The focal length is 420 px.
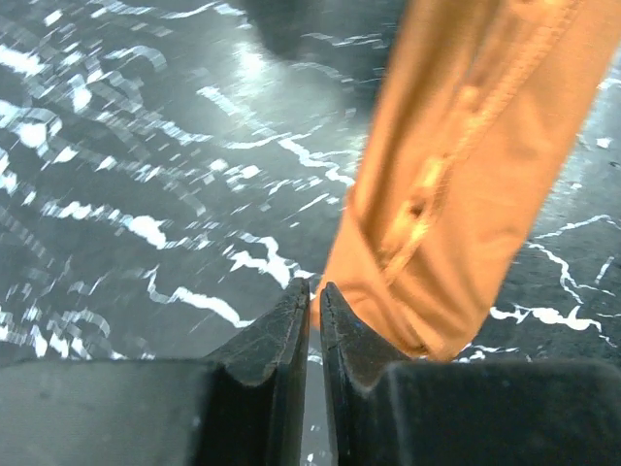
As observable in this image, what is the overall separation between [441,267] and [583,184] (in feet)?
0.286

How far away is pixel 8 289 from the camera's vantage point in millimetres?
324

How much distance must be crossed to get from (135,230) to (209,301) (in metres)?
0.071

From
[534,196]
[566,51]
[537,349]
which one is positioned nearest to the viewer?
[566,51]

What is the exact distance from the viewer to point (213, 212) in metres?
0.273

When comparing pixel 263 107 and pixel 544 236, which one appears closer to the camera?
pixel 544 236

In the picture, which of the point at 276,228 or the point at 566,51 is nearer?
the point at 566,51

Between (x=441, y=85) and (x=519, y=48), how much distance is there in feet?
0.138

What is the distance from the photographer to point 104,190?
291 mm

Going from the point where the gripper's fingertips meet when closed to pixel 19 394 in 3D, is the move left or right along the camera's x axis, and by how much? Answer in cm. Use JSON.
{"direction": "left", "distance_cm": 2.3}

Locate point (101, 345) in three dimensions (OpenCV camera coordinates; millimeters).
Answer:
(-154, 82, 309)

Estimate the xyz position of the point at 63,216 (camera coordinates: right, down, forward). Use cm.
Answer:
(-17.7, -1.2, 30.3)

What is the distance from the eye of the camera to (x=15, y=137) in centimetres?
30.4

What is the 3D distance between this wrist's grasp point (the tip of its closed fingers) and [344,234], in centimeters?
8.8

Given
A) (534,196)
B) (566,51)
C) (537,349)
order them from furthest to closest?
1. (537,349)
2. (534,196)
3. (566,51)

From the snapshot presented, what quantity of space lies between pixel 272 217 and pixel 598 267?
187 mm

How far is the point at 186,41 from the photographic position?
0.263 metres

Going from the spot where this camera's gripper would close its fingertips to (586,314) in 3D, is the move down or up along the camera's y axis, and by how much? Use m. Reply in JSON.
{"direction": "down", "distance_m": 0.026}

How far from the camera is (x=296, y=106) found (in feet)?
0.825

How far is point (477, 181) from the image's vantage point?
0.218m

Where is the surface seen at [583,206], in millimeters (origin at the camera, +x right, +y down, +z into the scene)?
(147, -14, 220)

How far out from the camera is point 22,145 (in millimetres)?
303

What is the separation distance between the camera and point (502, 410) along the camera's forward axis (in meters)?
0.031

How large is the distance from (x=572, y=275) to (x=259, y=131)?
19.8 cm

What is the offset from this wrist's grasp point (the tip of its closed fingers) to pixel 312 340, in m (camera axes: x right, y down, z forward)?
(0.001, 0.049, 0.117)

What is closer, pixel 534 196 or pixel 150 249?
pixel 534 196

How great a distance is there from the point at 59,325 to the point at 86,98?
168 mm
